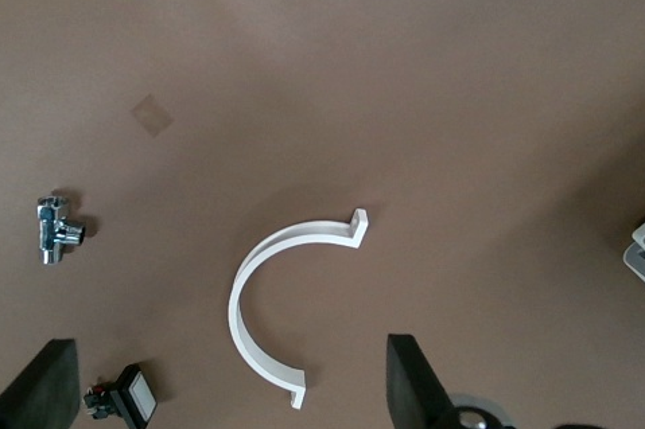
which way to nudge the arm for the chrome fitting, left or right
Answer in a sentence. It's left for the chrome fitting.
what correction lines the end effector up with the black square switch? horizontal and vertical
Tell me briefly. About 11.7 centimeters to the left and 19.1 centimeters down.
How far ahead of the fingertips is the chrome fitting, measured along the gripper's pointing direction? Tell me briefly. 27.3 centimeters forward.
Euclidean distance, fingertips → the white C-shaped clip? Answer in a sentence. I estimate 30.3 centimeters.
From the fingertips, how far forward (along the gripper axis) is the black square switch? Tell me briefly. 28.8 centimeters.
